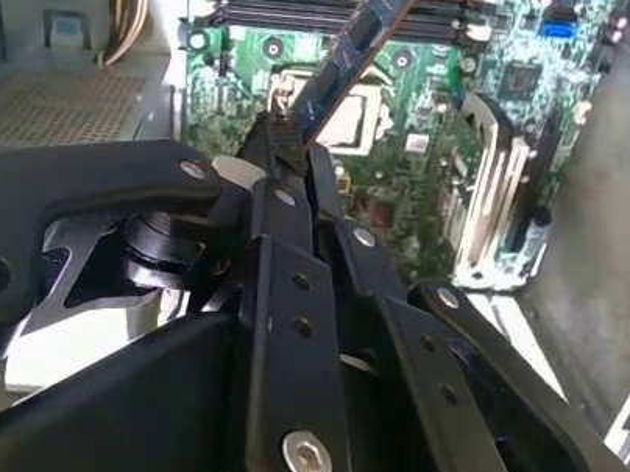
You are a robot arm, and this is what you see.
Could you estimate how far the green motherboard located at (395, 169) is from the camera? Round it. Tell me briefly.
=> About 40 cm from the camera.
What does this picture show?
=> A black robotic hand holds a thin, blue-sided strip above a green motherboard inside a computer case.
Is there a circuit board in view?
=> Yes, a green one.
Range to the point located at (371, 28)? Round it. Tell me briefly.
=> Estimated at 15 cm.
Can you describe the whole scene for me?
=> Black jointed robot fingers with silver screws fill the lower part of the view, pinching a narrow strip with a blue side. Behind them is an open metal computer case with a green motherboard, dark slots along its top and a bare processor socket area. A perforated metal panel and a bundle of wires can be seen at the upper left.
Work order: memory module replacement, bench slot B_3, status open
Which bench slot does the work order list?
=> B_3
